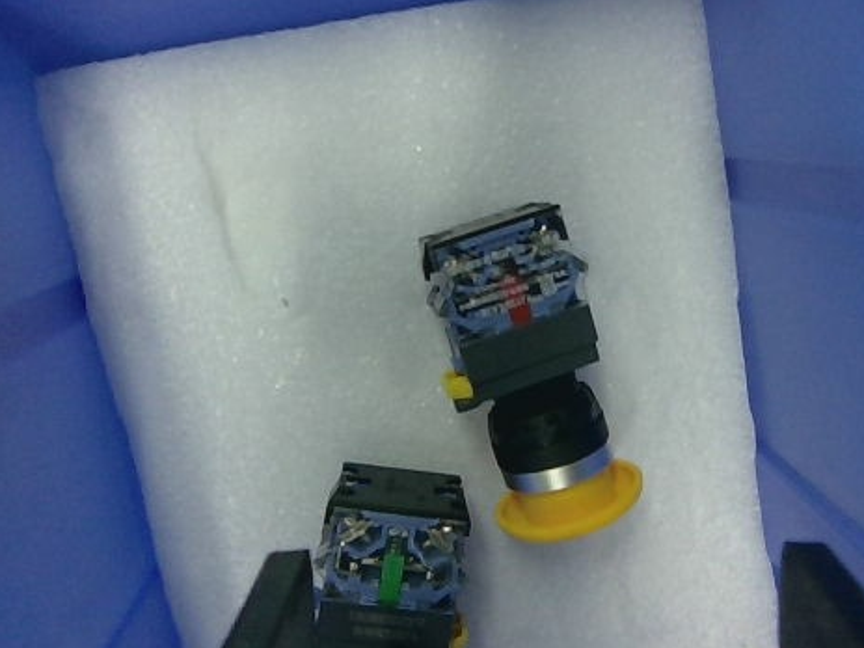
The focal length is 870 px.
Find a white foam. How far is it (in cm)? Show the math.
Pixel: (252, 181)
Edges: (125, 420), (738, 339)
Span in the image = √((738 − 125)² + (420 − 339)²) = 618 px
True span ≈ 17.1 cm
Distance from the camera = focal length × true span ÷ span in the image = 870 × 17.1 ÷ 618 = 24.1 cm
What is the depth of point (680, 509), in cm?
24.7
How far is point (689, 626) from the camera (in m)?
0.253
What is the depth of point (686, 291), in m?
0.239
